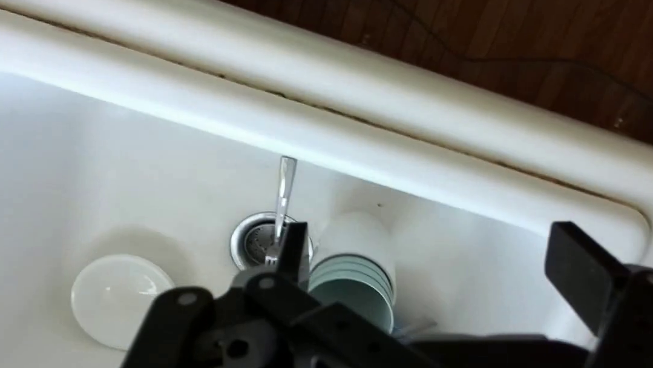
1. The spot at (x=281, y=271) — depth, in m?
0.124 metres
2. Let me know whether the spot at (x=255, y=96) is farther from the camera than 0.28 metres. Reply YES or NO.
YES
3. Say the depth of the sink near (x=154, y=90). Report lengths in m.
0.343 metres
